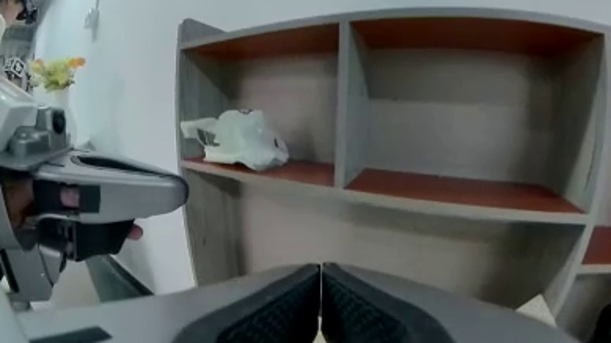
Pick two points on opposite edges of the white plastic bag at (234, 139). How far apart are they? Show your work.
Real span ≈ 8.0 cm
Edges: (234, 110), (234, 162)
Span in the image = 162 - 110 = 52 px
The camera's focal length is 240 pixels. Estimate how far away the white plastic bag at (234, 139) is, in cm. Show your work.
Distance from the camera = focal length × real span / span in the image = 240 × 8.0 / 52 = 36.9 cm
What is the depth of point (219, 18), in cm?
50.0
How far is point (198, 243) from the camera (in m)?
0.45
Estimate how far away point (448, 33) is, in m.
0.27
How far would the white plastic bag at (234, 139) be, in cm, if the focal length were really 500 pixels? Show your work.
Distance from the camera = focal length × real span / span in the image = 500 × 8.0 / 52 = 76.9 cm
